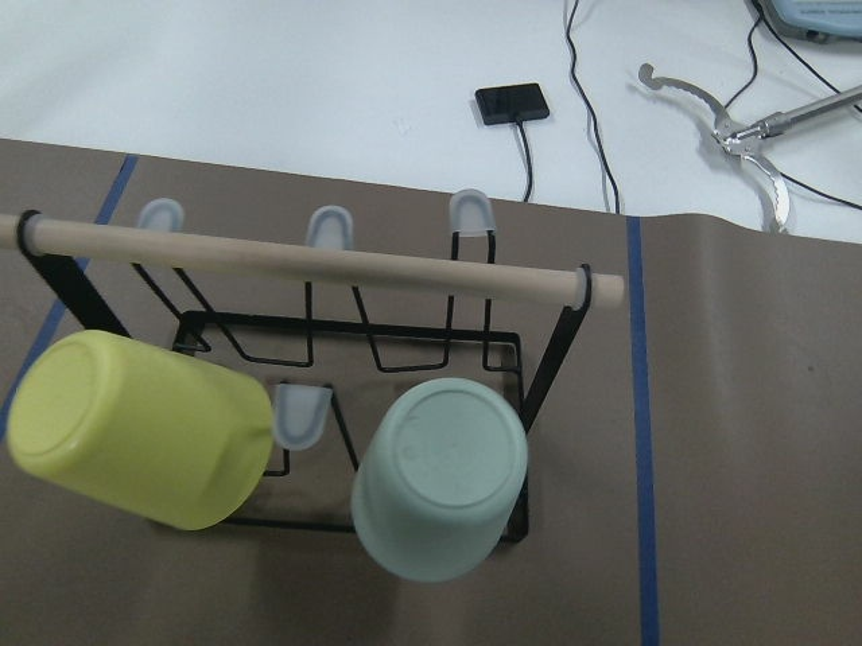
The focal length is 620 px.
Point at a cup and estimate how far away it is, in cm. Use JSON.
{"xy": [441, 474], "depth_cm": 22.2}
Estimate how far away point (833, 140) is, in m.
0.690
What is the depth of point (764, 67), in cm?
74.4
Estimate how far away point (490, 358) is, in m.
0.416
